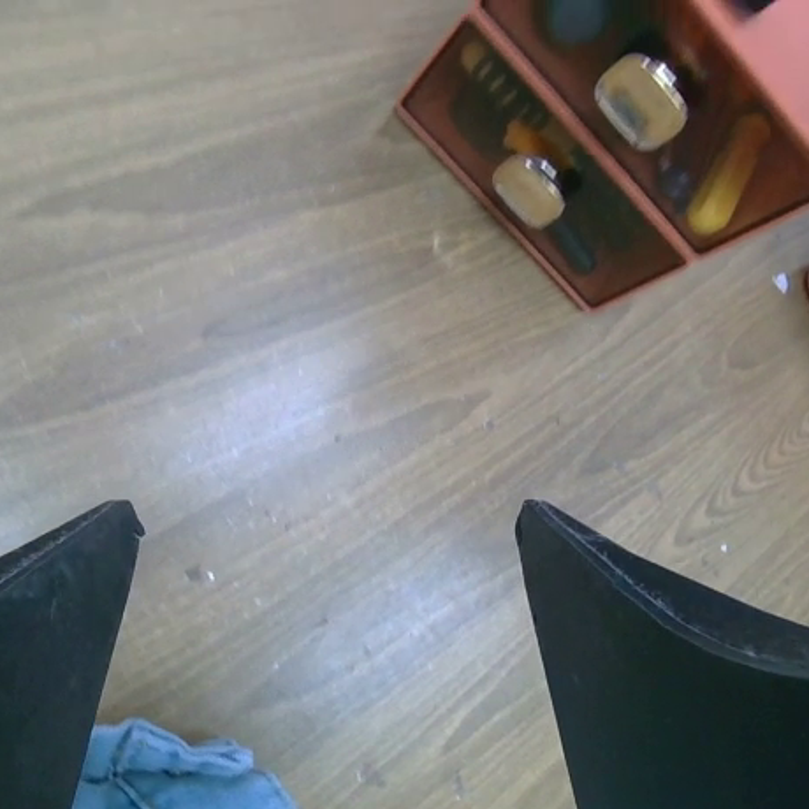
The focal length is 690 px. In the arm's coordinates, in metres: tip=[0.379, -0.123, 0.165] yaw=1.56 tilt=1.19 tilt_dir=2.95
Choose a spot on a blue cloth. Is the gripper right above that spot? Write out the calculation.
Blue cloth: pixel (174, 794)
Where the gripper would land: (185, 569)
Error right in the picture ~ -0.005 m
Error up in the picture ~ -0.076 m
Picture right, in the arm's axes = (cos(yaw), sin(yaw)) = (cos(1.56), sin(1.56)) = (0.011, 1.000)
Picture up, in the arm's axes = (-sin(yaw), cos(yaw)) = (-1.000, 0.011)
Move = error right * picture right + error up * picture up = -0.005 * (0.011, 1.000) + (-0.076) * (-1.000, 0.011) = (0.076, -0.006) m
Target = tip + move = (0.379, -0.123) + (0.076, -0.006) = (0.455, -0.129) m
Distance to move = sqrt(0.076**2 + (-0.006)**2) = 0.076 m
Lined up (within 0.02 m)? 0.076 >= 0.02, so no
